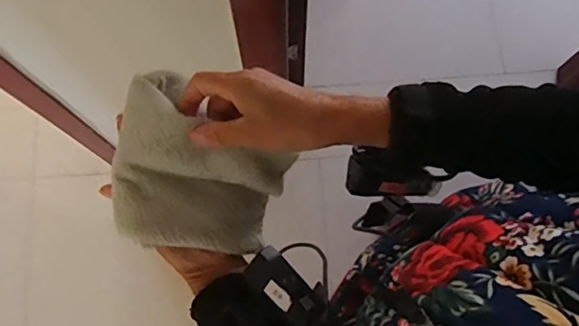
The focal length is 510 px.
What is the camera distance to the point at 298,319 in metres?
0.40

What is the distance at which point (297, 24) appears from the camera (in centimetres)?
107.7

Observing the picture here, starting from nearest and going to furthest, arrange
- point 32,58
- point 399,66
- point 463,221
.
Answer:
point 463,221 < point 32,58 < point 399,66

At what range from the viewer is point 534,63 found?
74.32 inches

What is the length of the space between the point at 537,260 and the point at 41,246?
1408mm

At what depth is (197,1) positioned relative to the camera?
0.64 meters

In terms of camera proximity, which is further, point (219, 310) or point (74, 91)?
point (74, 91)

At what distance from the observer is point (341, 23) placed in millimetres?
2199

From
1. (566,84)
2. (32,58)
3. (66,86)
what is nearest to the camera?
(32,58)

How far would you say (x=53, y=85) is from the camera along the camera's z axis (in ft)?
2.70

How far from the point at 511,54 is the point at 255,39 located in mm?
1512

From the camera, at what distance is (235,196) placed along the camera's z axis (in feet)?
1.48

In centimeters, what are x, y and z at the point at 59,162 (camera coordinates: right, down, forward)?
(-60.8, -0.3, 137.6)

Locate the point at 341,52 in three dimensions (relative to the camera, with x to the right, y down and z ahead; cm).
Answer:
(22.9, -49.0, 225.1)

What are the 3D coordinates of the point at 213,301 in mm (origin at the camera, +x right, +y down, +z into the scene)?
(-63, 114, 429)

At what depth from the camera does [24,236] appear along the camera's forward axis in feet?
4.58

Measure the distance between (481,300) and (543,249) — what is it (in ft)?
0.14

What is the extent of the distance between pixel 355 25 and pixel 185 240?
6.277ft

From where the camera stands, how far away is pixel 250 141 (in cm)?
39.3

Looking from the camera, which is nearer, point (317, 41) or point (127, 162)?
point (127, 162)

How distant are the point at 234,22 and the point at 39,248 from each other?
102.4cm

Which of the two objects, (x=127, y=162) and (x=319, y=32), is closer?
(x=127, y=162)

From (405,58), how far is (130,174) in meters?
1.89
